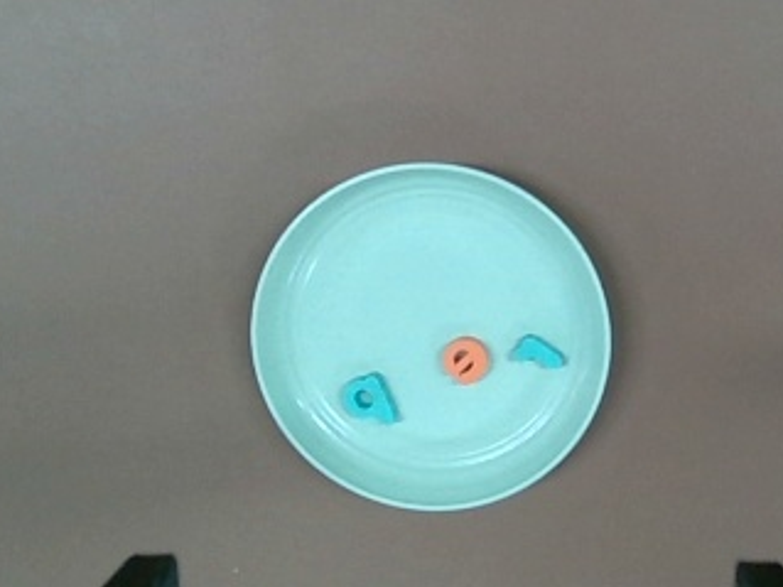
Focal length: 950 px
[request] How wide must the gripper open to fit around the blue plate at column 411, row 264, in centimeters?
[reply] Approximately 19.8 centimeters.
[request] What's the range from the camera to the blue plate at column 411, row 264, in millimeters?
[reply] Approximately 533 millimeters.
